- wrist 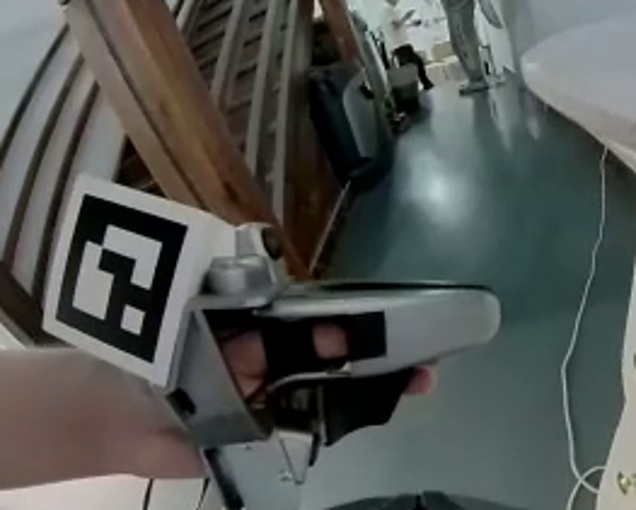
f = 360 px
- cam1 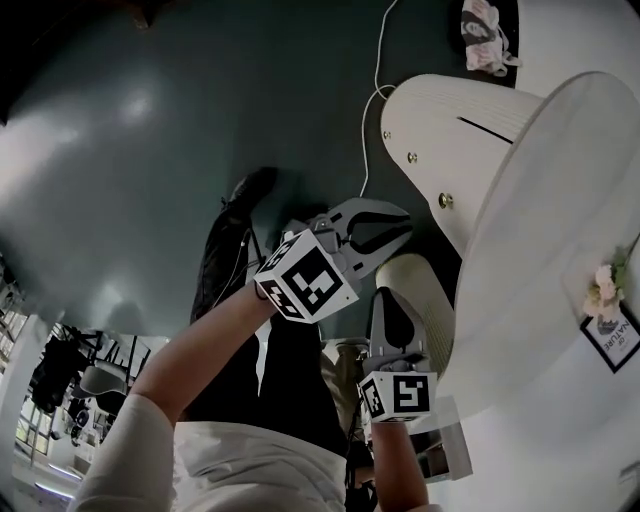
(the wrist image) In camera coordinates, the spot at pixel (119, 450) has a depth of 16.8cm.
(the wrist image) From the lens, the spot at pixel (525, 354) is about 85.6cm away.
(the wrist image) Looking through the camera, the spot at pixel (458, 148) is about 230.5cm away.
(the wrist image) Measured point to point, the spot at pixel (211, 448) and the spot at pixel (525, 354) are 94.2cm apart.
